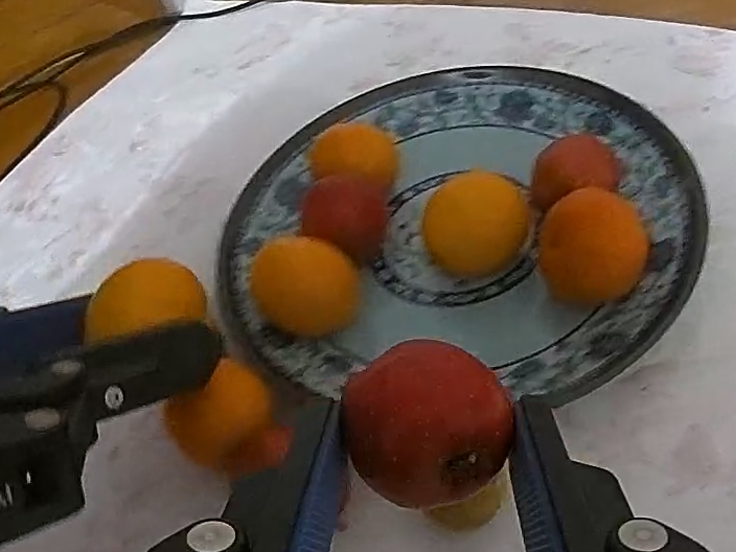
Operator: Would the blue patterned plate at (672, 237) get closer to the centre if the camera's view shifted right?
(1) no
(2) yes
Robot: (2)
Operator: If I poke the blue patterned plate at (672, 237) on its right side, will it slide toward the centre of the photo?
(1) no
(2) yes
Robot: (2)
